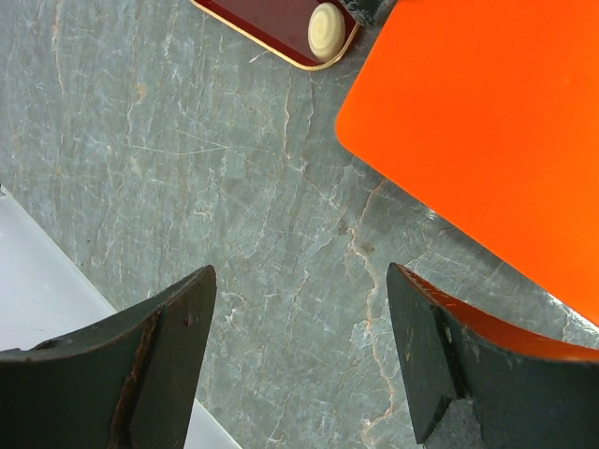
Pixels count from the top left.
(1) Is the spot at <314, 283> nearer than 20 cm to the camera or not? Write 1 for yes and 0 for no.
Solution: 0
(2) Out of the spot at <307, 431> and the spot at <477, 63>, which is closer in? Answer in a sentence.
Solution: It looks like the spot at <477, 63> is nearer.
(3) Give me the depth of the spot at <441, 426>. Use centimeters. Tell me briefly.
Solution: Roughly 9.1 cm.
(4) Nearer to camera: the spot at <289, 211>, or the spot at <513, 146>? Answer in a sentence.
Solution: That's the spot at <513, 146>.
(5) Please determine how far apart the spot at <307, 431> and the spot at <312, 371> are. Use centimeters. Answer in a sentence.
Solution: I'd say 6.8 cm.
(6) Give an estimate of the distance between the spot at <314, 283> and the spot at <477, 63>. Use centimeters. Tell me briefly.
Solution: Somewhere around 20.9 cm.
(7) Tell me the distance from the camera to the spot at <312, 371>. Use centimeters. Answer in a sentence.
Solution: It's about 34.2 cm away.
